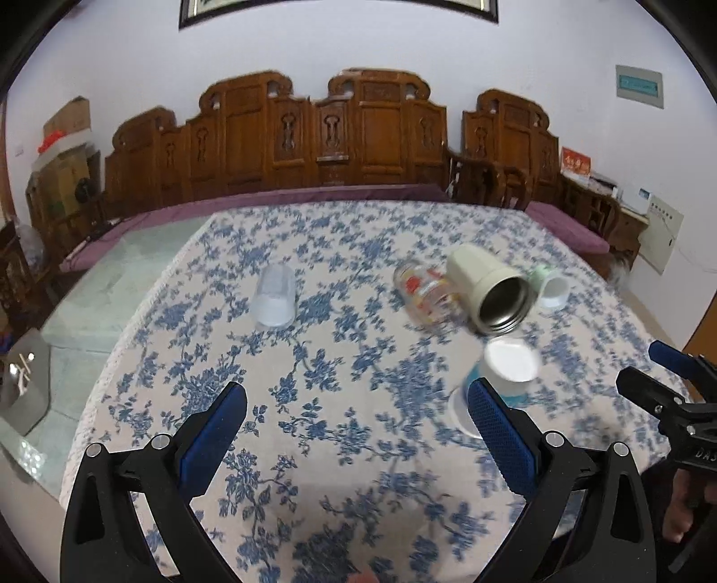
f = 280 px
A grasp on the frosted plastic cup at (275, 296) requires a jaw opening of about 5.4 centimeters.
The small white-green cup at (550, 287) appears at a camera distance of 37.2 centimeters.
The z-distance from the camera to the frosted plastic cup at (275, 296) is 32.8 centimeters.
